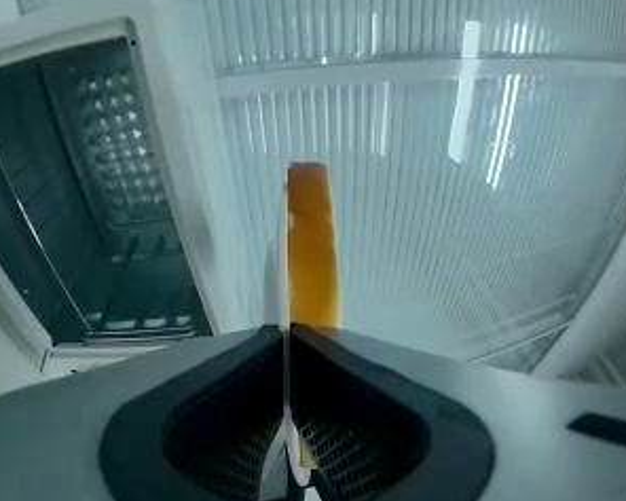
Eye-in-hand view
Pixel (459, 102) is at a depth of 51 centimeters.
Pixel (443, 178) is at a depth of 62 centimeters.
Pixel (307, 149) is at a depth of 52 centimeters.
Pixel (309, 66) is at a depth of 41 centimeters.
